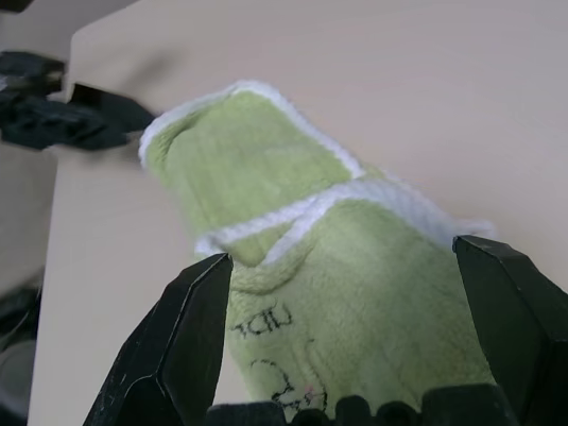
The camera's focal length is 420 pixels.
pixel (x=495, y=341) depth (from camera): 3.8 inches
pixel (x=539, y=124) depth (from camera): 9.9 inches
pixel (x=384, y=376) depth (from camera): 5.6 inches
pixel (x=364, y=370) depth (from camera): 5.8 inches
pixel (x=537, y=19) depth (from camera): 12.7 inches
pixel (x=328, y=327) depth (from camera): 6.2 inches
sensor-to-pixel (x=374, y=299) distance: 6.3 inches
